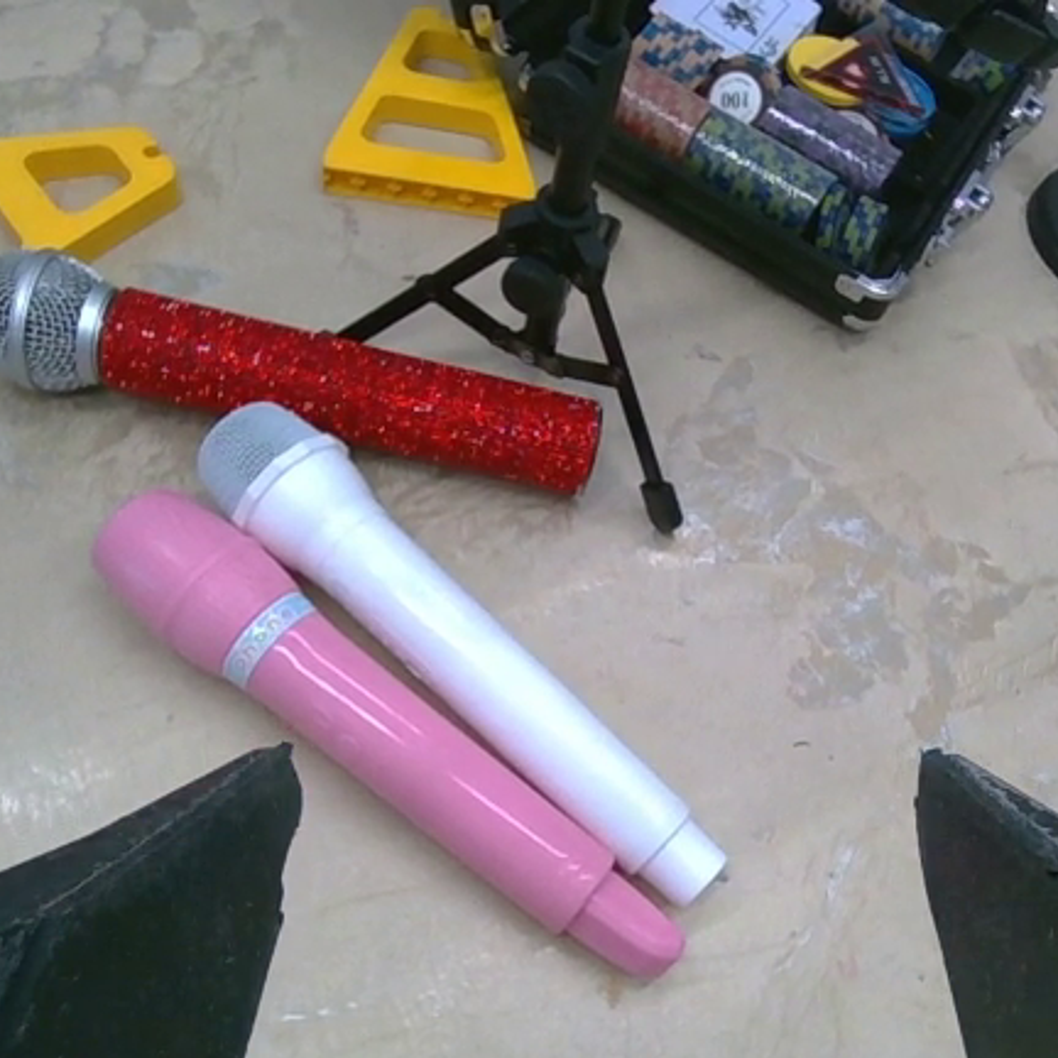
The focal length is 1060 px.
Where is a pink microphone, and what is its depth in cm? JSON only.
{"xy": [194, 576], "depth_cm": 33.7}
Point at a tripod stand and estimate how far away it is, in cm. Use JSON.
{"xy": [557, 233], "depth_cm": 37.4}
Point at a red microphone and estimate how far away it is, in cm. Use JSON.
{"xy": [64, 331], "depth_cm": 36.6}
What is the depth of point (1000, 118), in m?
0.568
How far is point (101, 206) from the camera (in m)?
0.425
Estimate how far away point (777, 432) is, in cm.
47.9
